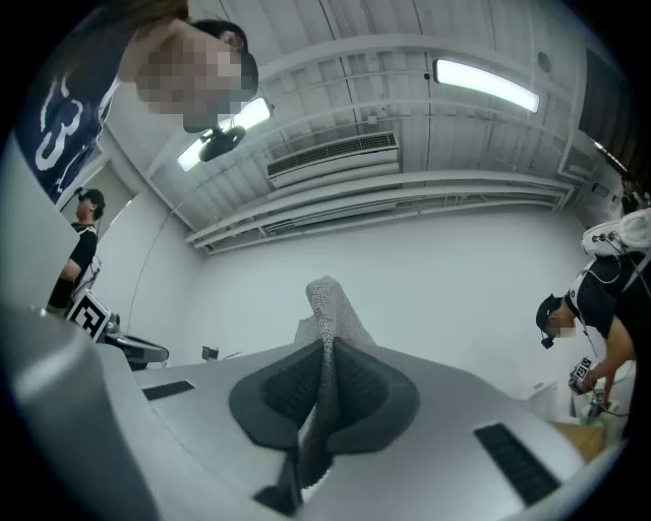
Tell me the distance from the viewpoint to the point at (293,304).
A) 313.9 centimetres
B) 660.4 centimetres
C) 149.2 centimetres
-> C) 149.2 centimetres
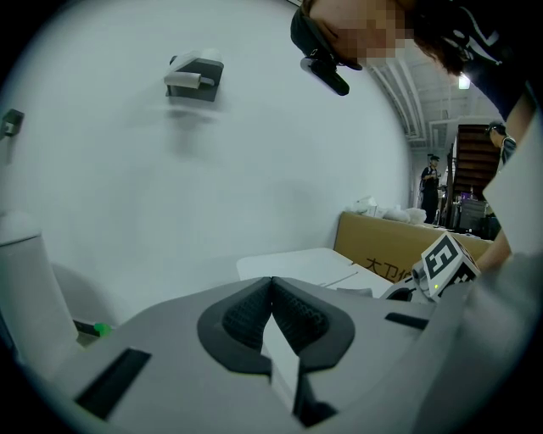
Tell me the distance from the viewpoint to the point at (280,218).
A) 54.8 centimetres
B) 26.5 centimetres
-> A) 54.8 centimetres
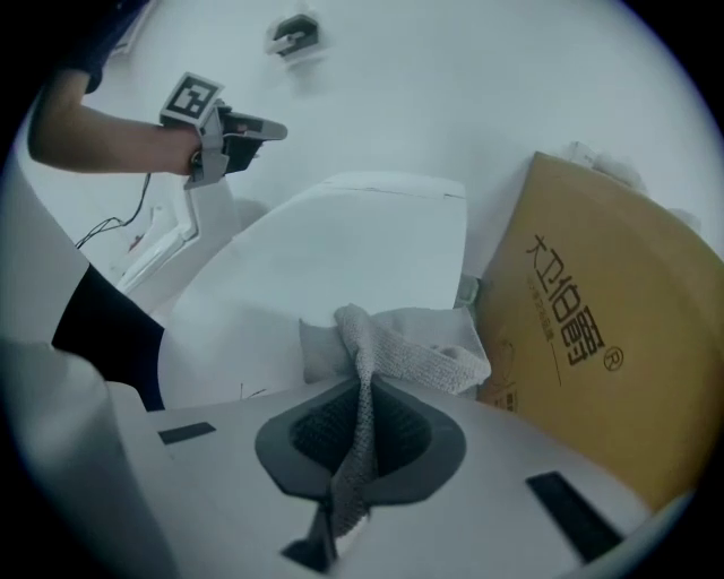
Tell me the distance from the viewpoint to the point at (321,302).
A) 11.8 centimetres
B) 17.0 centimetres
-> B) 17.0 centimetres
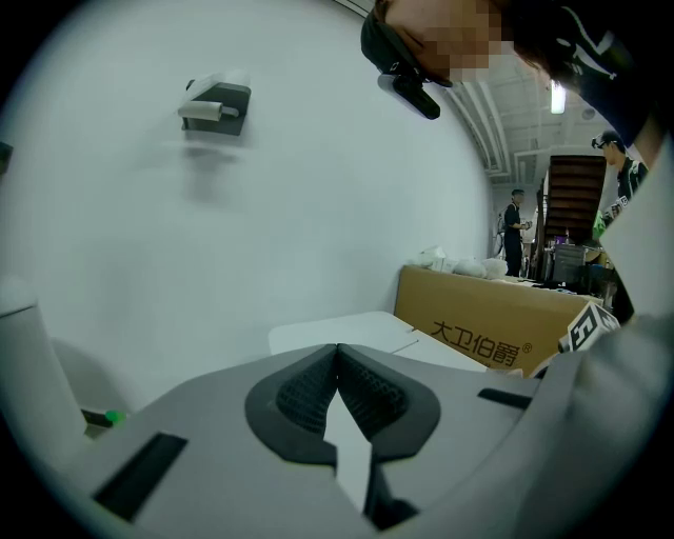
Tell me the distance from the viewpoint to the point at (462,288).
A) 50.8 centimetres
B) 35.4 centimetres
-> A) 50.8 centimetres
